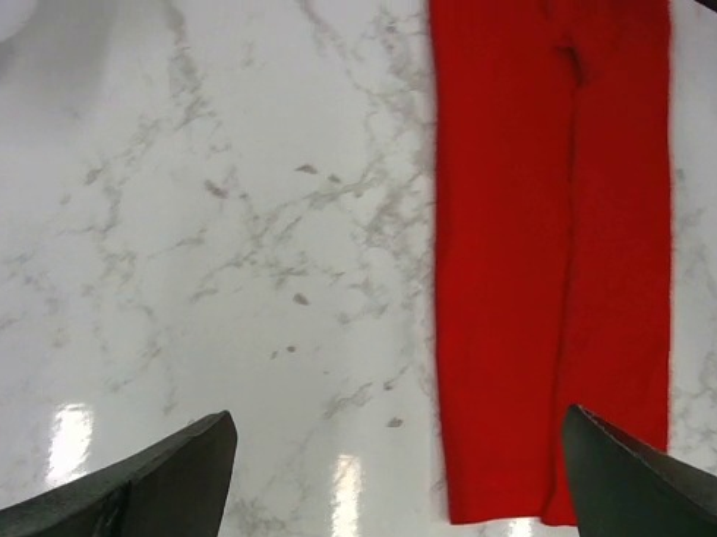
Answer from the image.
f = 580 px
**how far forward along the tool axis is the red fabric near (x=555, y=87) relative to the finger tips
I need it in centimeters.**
The red fabric near (x=555, y=87): 39.6 centimeters.

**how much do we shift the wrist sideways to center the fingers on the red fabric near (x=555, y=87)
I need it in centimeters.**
Estimate: 13.1 centimeters to the right.

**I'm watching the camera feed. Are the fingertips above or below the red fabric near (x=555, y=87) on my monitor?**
In the picture, the fingertips are below the red fabric near (x=555, y=87).

